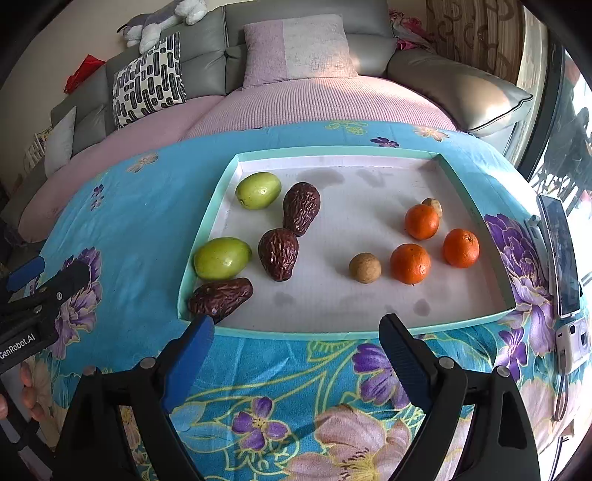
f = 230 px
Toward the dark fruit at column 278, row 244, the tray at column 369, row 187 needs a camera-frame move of 104 millimetres to the left, 74 millimetres down and 74 millimetres back.
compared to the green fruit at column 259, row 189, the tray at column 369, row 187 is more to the right in this shot.
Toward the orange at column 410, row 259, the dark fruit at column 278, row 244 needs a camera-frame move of 106 millimetres to the right, 12 millimetres down and 21 millimetres back.
